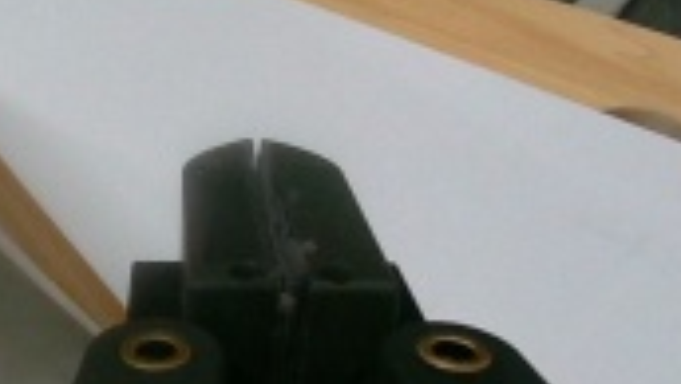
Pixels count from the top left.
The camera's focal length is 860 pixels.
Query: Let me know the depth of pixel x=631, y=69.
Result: 0.412 metres.
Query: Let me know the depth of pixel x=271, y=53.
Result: 0.361 metres.
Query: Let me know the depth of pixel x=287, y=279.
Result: 0.082 metres.
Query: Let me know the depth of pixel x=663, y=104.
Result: 0.396 metres.
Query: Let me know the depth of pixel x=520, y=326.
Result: 0.275 metres.
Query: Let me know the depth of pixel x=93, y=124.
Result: 0.319 metres.
